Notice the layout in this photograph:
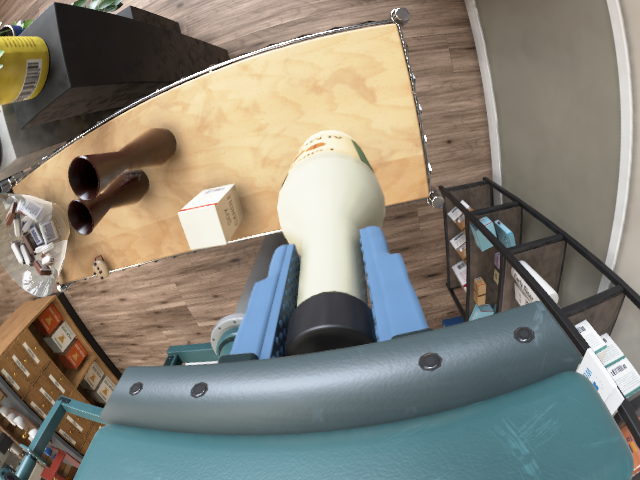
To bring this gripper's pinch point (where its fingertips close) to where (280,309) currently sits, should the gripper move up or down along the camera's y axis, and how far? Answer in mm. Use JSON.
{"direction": "down", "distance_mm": 18}

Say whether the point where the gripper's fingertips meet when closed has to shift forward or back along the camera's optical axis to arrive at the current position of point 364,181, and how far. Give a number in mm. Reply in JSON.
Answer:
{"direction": "forward", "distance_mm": 30}

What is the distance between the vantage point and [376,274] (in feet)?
0.358

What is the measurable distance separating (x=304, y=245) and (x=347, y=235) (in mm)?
21

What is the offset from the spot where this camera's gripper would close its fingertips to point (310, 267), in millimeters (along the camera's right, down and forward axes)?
(-9, 4, -28)

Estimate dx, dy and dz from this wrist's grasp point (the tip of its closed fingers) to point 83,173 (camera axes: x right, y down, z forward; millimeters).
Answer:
(-292, -87, 144)

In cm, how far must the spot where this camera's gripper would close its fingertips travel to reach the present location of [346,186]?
4.3

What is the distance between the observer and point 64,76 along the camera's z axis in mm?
321

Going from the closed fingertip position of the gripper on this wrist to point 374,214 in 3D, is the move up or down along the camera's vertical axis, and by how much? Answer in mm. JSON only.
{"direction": "up", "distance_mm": 22}

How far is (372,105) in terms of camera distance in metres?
0.426

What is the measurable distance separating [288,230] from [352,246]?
0.059 metres

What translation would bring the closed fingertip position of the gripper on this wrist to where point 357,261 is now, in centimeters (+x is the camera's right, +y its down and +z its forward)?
(1.0, 0.2, -2.2)

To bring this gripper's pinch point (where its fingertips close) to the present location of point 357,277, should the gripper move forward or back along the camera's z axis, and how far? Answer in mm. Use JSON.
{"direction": "back", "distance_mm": 34}

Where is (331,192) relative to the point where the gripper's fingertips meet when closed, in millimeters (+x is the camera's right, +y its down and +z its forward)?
(1, -33, 18)

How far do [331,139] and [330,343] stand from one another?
204 mm

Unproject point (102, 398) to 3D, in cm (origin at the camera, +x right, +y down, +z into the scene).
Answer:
(-178.4, 130.0, 188.6)

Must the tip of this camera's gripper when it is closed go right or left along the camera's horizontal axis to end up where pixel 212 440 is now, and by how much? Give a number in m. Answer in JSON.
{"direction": "left", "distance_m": 0.026}

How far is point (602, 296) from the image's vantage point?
528 millimetres

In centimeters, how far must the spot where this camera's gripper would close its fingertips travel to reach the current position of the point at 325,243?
1.8

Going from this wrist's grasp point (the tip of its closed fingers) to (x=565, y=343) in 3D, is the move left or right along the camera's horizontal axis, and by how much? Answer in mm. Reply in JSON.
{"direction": "right", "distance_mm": 43}
